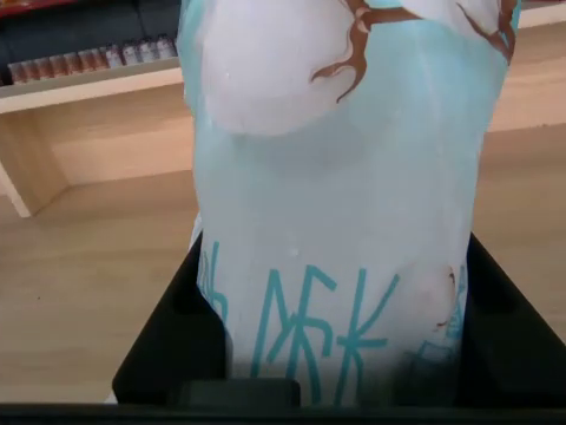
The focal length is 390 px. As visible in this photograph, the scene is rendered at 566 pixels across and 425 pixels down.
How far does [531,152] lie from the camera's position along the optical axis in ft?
1.643

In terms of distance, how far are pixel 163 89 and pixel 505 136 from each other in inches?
19.79

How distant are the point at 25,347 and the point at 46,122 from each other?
39.3 centimetres

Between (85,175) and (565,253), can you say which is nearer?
(565,253)

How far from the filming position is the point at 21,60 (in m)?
2.170

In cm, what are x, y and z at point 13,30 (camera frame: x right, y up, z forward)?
(-140.3, 95.5, 208.7)

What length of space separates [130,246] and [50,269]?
0.094 metres

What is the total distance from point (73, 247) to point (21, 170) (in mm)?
206

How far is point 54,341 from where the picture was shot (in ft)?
1.200

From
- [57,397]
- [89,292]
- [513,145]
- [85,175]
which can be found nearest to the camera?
[57,397]

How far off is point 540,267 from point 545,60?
1.065ft

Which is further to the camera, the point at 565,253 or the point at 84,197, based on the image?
the point at 84,197

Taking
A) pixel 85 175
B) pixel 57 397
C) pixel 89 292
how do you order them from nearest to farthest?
pixel 57 397 → pixel 89 292 → pixel 85 175

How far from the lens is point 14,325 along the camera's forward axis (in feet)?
1.301

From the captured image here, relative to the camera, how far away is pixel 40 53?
7.032 ft

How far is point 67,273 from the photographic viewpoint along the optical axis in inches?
18.07

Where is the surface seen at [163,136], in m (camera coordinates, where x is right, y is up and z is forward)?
(-0.185, 0.119, 0.614)

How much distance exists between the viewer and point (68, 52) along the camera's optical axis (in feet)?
6.992

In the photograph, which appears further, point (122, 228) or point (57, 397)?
point (122, 228)

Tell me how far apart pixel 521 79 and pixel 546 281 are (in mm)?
324

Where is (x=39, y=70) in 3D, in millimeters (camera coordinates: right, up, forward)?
(-1216, 715, 1996)

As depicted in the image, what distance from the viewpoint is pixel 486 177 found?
1.547ft

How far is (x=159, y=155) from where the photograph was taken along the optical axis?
0.632 metres
